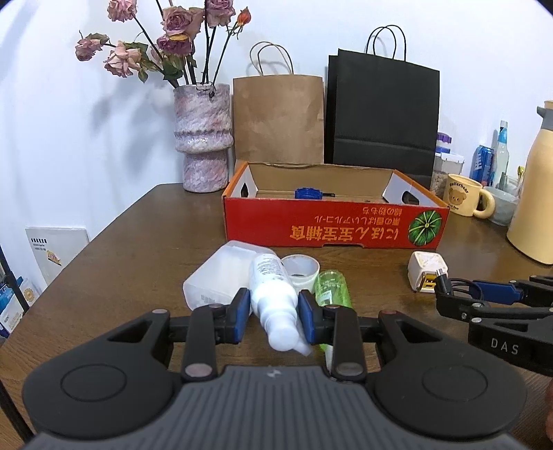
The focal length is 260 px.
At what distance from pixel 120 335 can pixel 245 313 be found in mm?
63

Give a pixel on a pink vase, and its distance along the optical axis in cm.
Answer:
(202, 145), 49.6 cm

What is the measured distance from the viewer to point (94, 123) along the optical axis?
0.574m

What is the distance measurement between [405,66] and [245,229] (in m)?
0.491

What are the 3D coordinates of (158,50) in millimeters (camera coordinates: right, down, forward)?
(-254, -390, 414)

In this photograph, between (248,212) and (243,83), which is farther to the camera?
(243,83)

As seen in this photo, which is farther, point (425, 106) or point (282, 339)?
point (425, 106)

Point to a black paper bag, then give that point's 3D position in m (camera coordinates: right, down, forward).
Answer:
[382, 115], at (0.230, -0.249, 0.480)

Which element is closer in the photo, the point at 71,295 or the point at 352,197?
the point at 71,295

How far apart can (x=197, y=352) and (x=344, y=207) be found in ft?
0.937

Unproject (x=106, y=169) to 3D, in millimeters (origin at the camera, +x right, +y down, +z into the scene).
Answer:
(-508, -187, 640)

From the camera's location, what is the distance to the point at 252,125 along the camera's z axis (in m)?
0.547

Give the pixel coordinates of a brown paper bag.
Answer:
(278, 117)

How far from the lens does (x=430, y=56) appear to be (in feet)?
1.608

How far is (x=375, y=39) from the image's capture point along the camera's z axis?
479 millimetres

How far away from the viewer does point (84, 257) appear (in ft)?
1.026

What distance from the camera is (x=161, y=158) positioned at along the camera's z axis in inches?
24.91

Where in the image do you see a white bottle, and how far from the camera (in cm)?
(272,287), 13.8 cm

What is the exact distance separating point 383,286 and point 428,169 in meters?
0.401

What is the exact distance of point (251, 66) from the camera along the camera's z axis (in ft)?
1.745

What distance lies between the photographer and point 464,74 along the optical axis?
0.498 m
